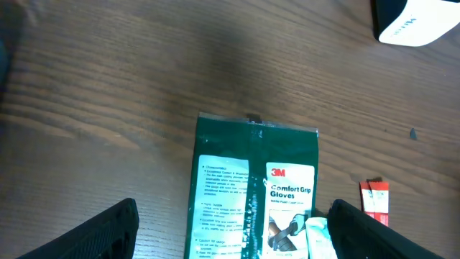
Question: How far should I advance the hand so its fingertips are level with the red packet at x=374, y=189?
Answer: 14.5 cm

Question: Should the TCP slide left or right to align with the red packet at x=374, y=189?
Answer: right

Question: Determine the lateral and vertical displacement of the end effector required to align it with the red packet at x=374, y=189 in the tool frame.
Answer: right: 17.0 cm / down: 11.2 cm

